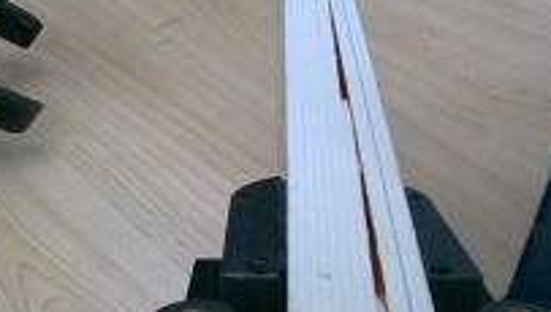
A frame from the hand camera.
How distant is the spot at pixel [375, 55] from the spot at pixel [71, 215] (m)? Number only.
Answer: 0.22
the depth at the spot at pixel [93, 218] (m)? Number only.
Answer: 0.31
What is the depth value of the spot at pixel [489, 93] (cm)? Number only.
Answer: 36
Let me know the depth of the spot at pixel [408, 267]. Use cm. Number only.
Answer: 8
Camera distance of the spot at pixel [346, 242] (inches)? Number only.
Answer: 3
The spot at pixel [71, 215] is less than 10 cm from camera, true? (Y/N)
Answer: N
